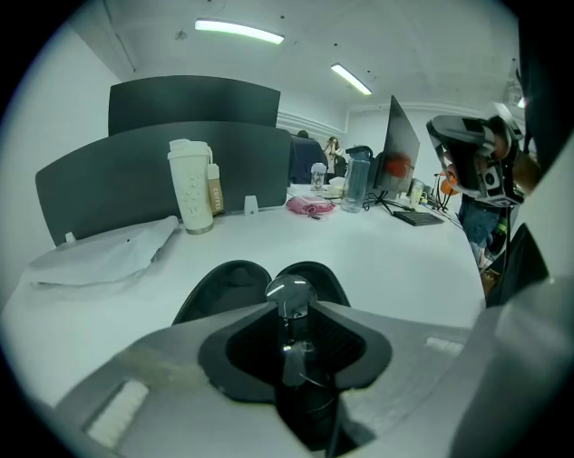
As for point (199, 198) and point (295, 119), the farther away is point (295, 119).
Depth-wise, of point (293, 152) and point (238, 226), the nearer is point (238, 226).
From the lens, point (316, 172) is about 80 cm away.
The depth of point (327, 258) is 23 cm.
The distance from the camera to point (403, 147) is 46 cm.
